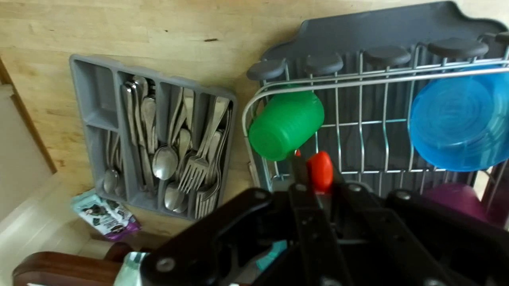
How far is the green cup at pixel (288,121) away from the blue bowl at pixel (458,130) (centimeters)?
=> 21.9 centimetres
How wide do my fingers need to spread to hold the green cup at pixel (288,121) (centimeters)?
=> 6.4 centimetres
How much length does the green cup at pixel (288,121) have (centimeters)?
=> 10.4 centimetres
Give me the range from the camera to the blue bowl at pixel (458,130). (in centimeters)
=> 36.6 centimetres
